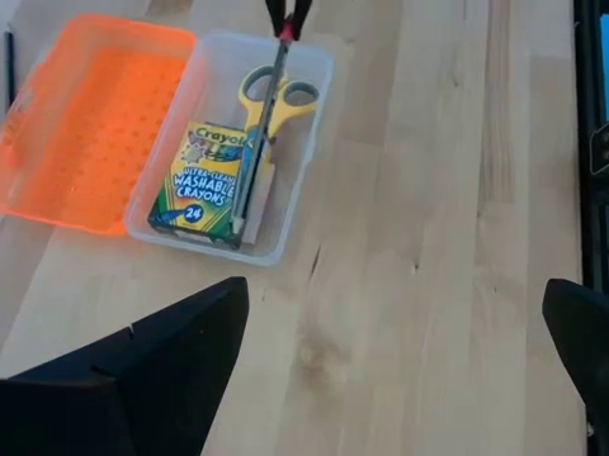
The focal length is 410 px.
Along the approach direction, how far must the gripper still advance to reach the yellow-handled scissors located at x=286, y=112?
About 11.7in, forward only.
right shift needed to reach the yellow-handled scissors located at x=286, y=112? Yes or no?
no
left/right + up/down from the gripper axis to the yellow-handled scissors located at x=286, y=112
Move 3.0in left and 1.2in up.
